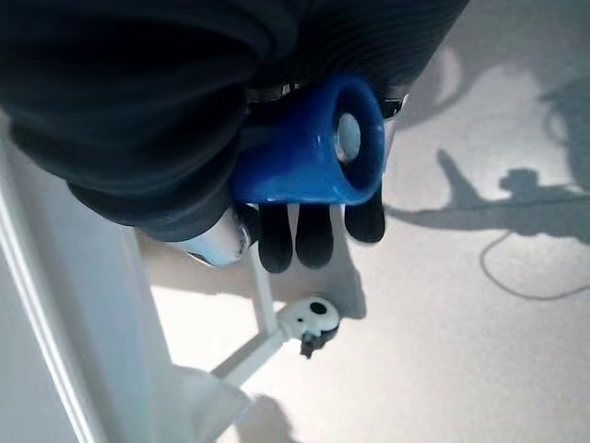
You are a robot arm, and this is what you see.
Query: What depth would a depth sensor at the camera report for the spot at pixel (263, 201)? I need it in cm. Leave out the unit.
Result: 9.1
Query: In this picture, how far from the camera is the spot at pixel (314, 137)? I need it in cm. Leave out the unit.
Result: 6.7
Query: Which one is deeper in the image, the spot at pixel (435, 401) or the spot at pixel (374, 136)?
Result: spot at pixel (435, 401)
